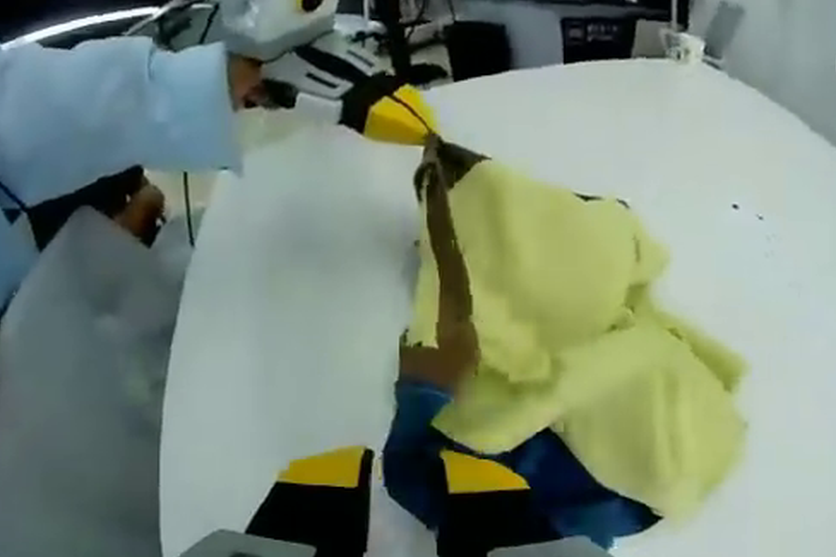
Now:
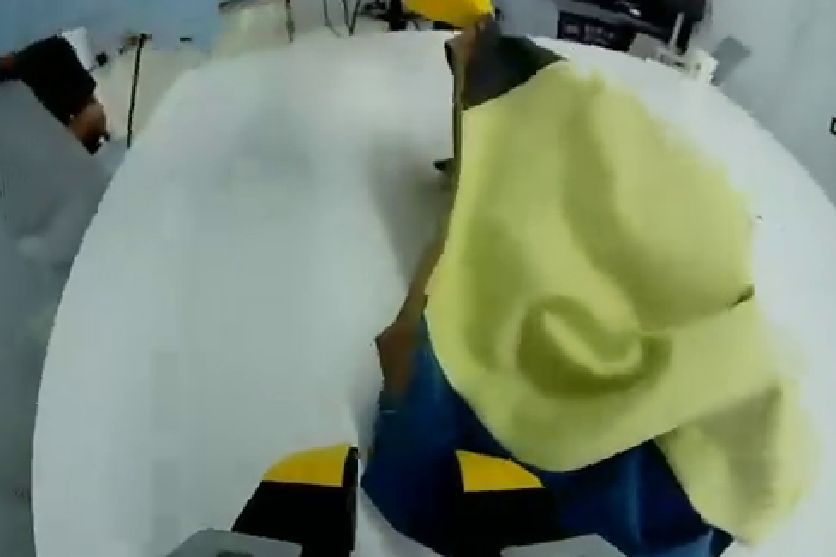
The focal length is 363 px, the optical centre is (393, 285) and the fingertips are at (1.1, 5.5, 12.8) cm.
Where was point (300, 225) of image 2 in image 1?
[327, 298]
